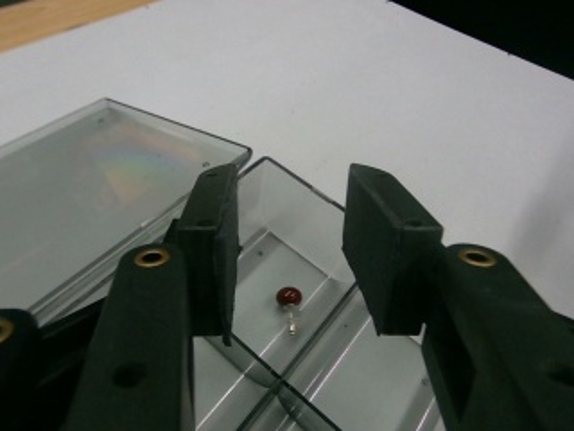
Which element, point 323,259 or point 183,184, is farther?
point 183,184

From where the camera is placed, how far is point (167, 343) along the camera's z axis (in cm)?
5.3

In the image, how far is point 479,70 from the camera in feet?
1.09

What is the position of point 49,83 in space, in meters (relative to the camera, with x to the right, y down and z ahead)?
(-0.155, -0.086, 0.244)

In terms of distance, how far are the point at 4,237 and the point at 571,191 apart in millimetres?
323

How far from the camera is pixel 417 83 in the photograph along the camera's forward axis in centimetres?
30.9

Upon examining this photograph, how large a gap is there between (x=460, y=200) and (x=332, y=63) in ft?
0.49

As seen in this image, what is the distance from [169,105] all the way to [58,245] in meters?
0.12

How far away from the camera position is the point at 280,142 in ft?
0.80

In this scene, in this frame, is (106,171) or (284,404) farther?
(106,171)

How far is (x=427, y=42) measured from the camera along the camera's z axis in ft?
1.16

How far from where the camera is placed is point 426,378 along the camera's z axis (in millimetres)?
166

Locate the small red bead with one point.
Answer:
(287,295)

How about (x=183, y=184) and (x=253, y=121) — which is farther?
(x=253, y=121)

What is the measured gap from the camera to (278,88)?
280 mm

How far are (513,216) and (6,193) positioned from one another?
278 millimetres

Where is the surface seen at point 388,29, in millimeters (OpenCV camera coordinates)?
(92, -169, 359)

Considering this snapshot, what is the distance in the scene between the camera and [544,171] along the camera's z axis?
26.4 centimetres
